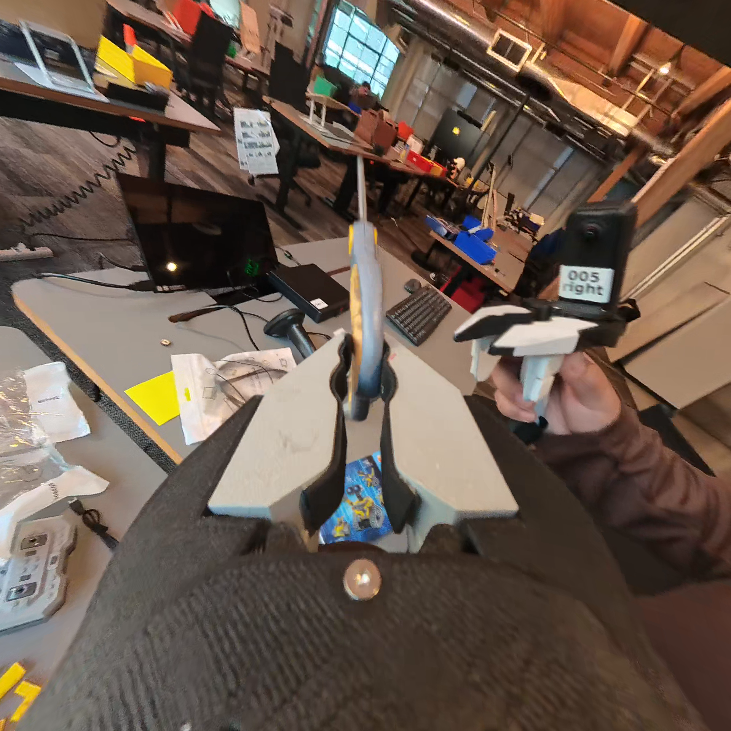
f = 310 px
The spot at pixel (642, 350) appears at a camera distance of four hundred sixty-seven centimetres.
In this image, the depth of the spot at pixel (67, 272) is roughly one hundred forty-six centimetres.
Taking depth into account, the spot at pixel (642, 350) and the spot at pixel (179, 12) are seven hundred thirty-six centimetres apart.
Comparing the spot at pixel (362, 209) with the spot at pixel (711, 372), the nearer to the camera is the spot at pixel (362, 209).
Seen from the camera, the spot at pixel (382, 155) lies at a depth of three hundred twenty centimetres.
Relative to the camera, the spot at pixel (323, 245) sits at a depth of one hundred fifteen centimetres.
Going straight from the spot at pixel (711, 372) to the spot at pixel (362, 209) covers six hundred ten centimetres.
